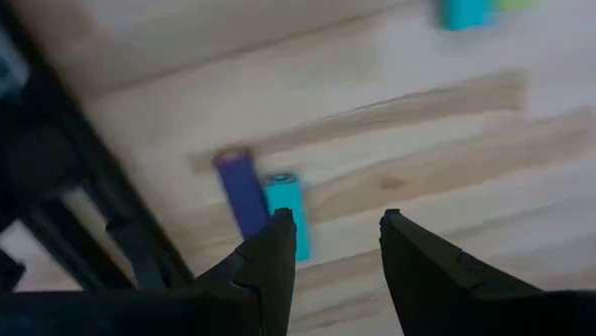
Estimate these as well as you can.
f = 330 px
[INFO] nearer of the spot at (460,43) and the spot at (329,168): spot at (460,43)
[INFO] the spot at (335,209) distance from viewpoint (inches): 10.2
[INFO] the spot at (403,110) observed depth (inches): 8.6
